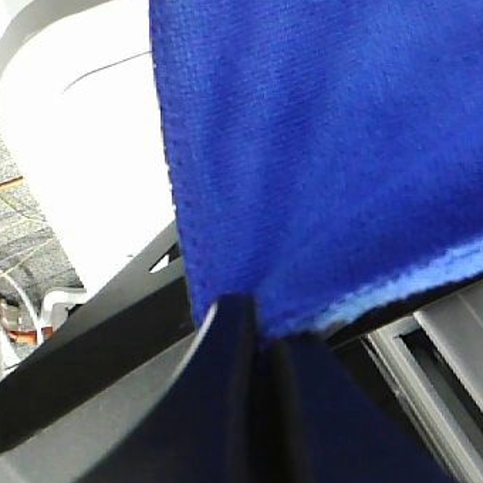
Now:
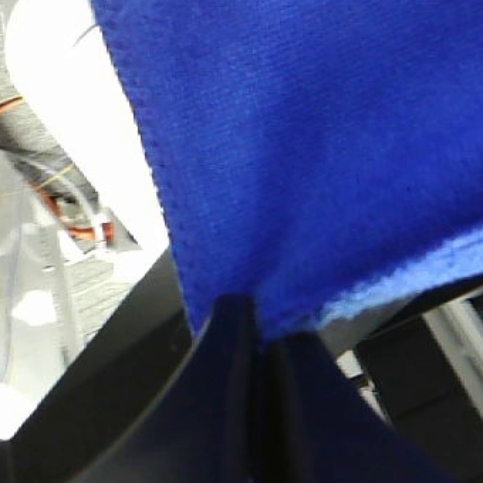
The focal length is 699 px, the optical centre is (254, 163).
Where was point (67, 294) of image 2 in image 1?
hidden
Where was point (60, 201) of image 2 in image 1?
[2, 302]
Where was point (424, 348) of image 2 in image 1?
[360, 366]
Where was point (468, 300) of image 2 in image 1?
[400, 337]
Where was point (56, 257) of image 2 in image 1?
out of view
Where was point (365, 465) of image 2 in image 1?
on the gripper
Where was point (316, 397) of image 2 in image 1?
on the gripper
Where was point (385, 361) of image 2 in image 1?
hidden
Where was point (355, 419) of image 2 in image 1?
on the gripper
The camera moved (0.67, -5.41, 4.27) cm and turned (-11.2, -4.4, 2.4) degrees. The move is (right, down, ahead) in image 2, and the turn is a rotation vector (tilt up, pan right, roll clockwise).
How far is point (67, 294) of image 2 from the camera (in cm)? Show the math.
Match in image 1: hidden, so can't triangulate
Estimated depth ≈ 112.0 cm
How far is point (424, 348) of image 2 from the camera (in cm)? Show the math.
Match in image 1: (360, 366)
Lens distortion: small
Without the rotation = (360, 366) rotated by (11.2, 4.4, -2.4) degrees = (416, 220)
Disparity in y = 220 - 348 = -128 px
Pixels from centre = 220 - 163 = 57 px
Depth = (focal length * move down - pixels from centre * move ahead) / disparity = (699 * (-5.41) - 57 * 4.27) / (-128) = (-3781.59 - 243.39) / (-128) = -4024.98 / (-128) = 31.4 cm
